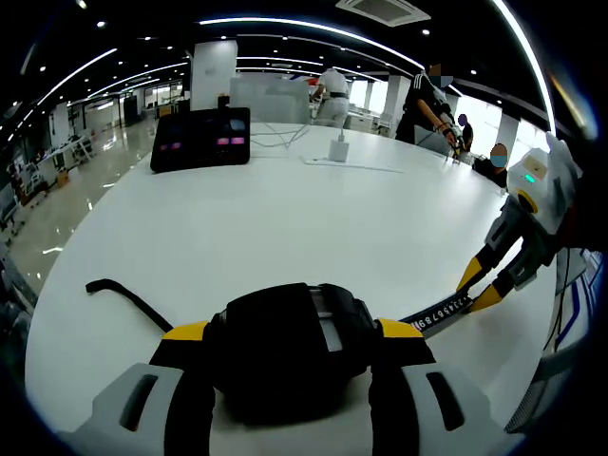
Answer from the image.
- the white table seen at <285, 218> distance from lens (millimetres): 272
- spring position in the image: can't see any spring
- point <277, 193> camera distance (millimetres): 324
